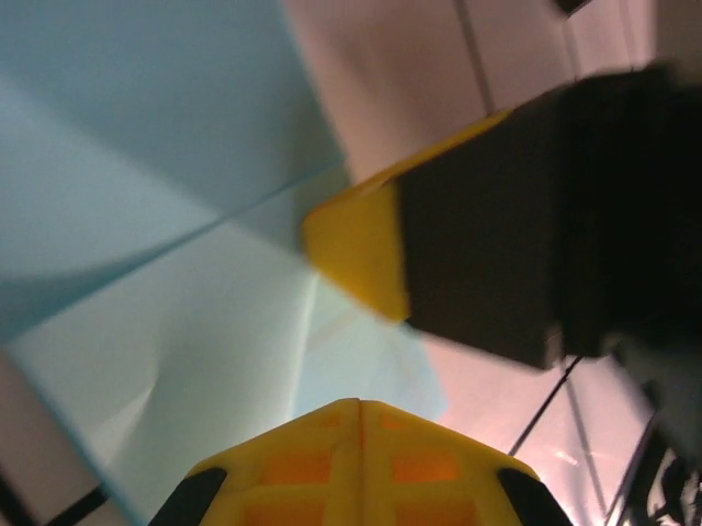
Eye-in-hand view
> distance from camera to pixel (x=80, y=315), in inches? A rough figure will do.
Roughly 4 inches.
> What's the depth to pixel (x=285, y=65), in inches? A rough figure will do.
About 5 inches from the camera.
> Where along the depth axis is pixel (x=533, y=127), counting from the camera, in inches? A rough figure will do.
3 inches.
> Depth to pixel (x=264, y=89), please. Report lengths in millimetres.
About 121 millimetres from the camera.
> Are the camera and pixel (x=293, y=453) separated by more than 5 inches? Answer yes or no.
No
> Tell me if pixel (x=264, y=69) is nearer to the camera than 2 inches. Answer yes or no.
No
